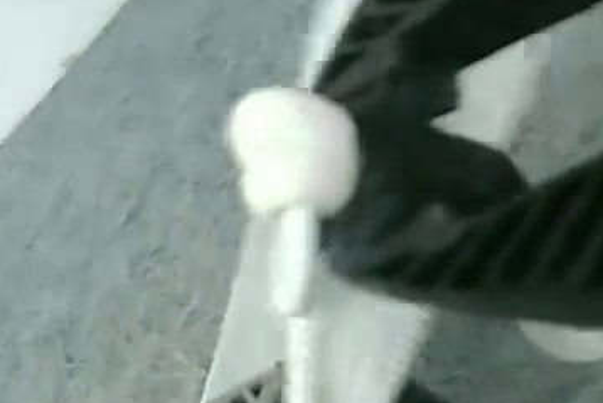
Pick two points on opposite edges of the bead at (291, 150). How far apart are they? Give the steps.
Physical span ≈ 1.3 cm
Edges: (290, 205), (293, 87)
Span in the image = √((293 − 290)² + (205 − 87)²) = 118 px
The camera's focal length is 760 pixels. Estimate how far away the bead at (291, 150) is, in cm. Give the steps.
Distance = focal length × physical span / span in the image = 760 × 1.3 / 118 = 8.4 cm
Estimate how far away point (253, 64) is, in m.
0.363
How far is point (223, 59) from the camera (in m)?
0.374
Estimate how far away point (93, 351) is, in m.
0.335
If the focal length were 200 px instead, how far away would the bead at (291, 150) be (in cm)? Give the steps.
Distance = focal length × physical span / span in the image = 200 × 1.3 / 118 = 2.2 cm
